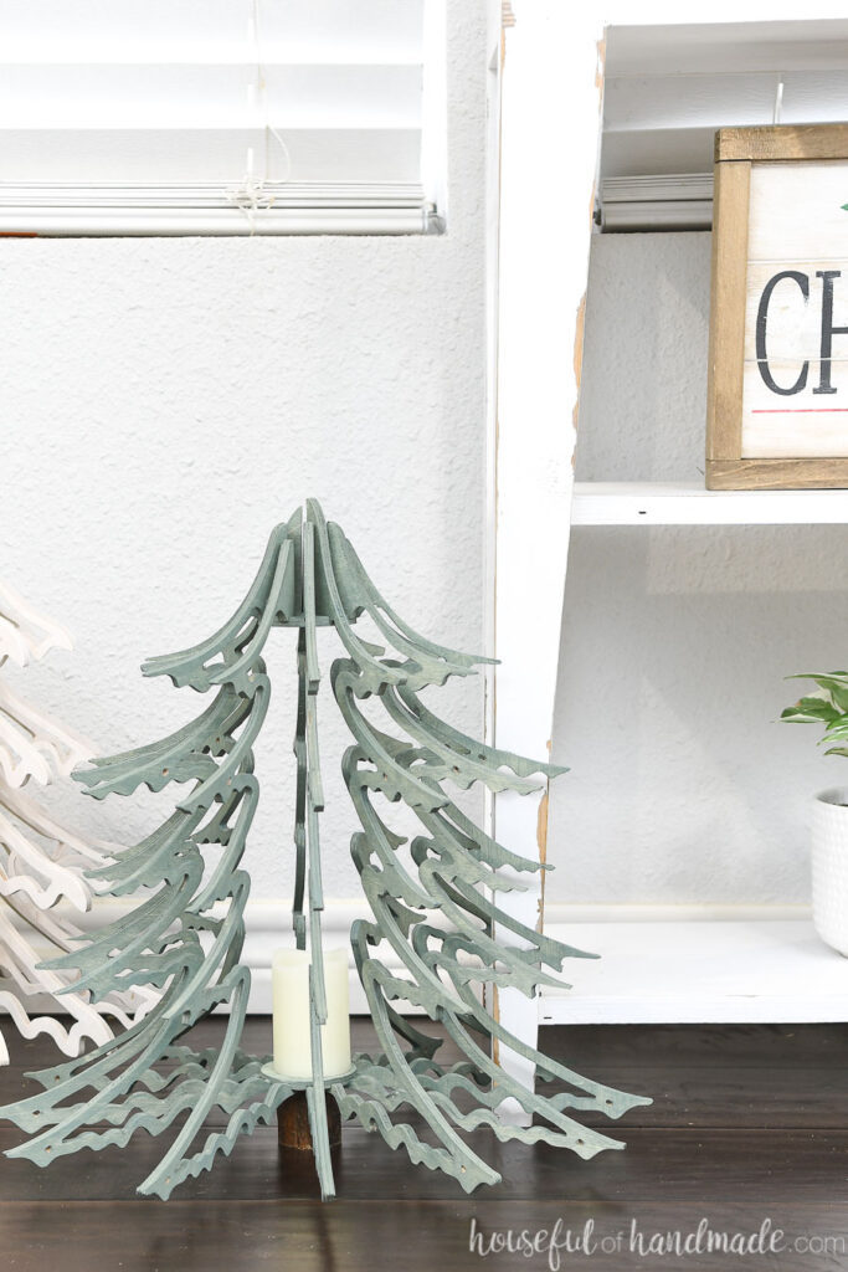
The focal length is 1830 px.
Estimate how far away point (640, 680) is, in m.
1.926
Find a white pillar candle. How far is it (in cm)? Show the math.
Pixel: (301, 1014)
Endpoints: (306, 950), (311, 1076)
Apparent size = sqrt((311 - 306)^2 + (1076 - 950)^2) = 126 px
Actual size ≈ 10.5 cm
Distance = focal length * actual size / apparent size = 1830 * 10.5 / 126 = 152.5 cm
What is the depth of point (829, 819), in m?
1.672
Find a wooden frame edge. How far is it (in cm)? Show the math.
Pixel: (728, 313)
Endpoints: (709, 486), (735, 163)
Apparent size = sqrt((735 - 709)^2 + (486 - 163)^2) = 324 px
Actual size ≈ 27.8 cm
Distance = focal length * actual size / apparent size = 1830 * 27.8 / 324 = 157.0 cm
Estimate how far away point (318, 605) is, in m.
1.536
